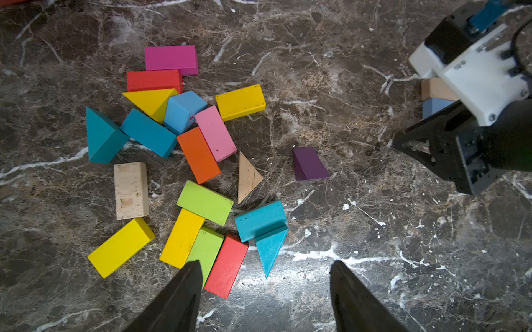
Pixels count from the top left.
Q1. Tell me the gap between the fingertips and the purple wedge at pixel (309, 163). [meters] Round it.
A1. 0.15 meters.

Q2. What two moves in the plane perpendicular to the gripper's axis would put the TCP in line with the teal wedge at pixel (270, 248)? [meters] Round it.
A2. Right 0.01 meters, then down 0.08 meters.

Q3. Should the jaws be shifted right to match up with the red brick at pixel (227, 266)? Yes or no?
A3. No.

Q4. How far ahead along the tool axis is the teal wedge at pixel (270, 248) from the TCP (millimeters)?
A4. 85 millimeters.

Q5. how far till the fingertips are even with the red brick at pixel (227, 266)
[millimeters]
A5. 82 millimeters.

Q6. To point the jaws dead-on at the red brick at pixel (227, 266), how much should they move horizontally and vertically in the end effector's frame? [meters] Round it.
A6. Left 0.04 meters, then down 0.11 meters.

